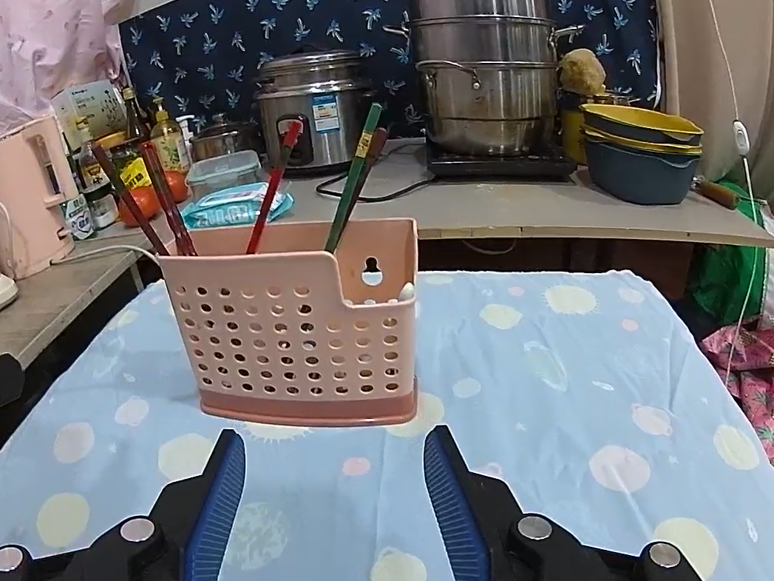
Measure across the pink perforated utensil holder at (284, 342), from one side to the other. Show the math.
True size ~ 16.1 cm
Edges: (287, 221), (293, 424)
Size in the image = sqrt((293 - 287)**2 + (424 - 221)**2) = 203 px
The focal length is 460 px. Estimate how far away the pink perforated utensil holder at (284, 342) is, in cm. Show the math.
Distance from the camera = focal length * true size / size in the image = 460 * 16.1 / 203 = 36.5 cm
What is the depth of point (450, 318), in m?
0.464
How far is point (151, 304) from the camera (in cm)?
56.7
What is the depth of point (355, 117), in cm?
87.5
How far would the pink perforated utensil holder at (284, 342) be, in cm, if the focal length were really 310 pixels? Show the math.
Distance from the camera = focal length * true size / size in the image = 310 * 16.1 / 203 = 24.6 cm
